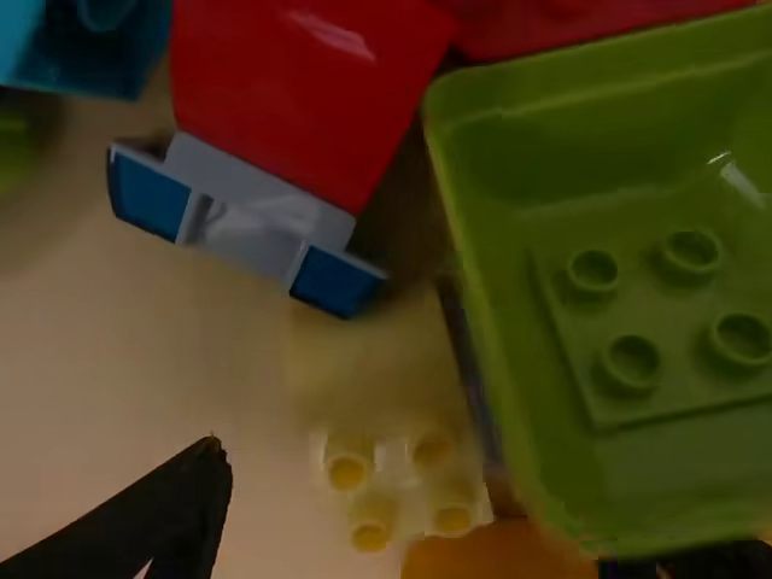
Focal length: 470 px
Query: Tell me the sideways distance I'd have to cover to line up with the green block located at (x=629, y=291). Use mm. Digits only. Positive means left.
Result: -39
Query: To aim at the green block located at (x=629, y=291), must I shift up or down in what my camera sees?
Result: up
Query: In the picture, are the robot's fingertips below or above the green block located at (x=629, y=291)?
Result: below
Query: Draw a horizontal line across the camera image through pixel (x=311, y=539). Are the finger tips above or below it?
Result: above
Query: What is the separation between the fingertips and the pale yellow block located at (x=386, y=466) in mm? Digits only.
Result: 4
